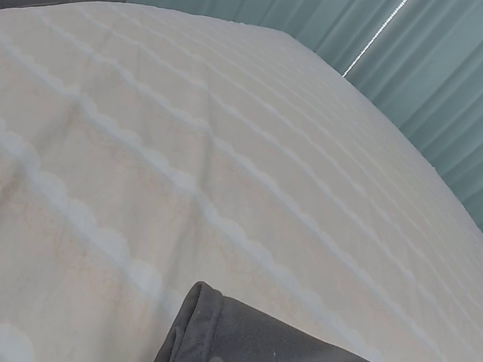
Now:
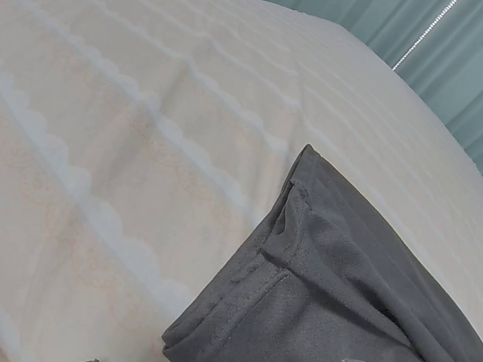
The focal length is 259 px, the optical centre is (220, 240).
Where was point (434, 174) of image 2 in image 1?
[391, 207]
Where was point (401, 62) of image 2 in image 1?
[349, 63]
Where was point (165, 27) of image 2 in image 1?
[21, 87]
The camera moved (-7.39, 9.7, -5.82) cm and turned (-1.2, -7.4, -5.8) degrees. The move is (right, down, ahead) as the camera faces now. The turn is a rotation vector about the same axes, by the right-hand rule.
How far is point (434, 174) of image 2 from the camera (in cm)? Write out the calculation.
In image 1: (391, 207)
Lens distortion: too large to triangulate
Depth by eye ≈ 40.1 cm
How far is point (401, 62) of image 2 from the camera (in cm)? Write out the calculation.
In image 1: (349, 63)
Lens distortion: too large to triangulate
Depth by eye ≈ 103.8 cm
